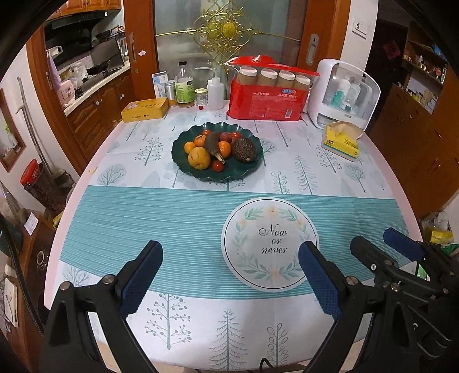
Which direction, left or right, in the image should the yellow tissue pack at pixel (341, 141) be carried to place it onto the dark avocado at pixel (244, 150)? Left.
Which way should the wrist shift in the image, left or right, to go from hovering above the yellow tissue pack at pixel (341, 141) to hovering above the red cup pack at pixel (267, 95)? Left.
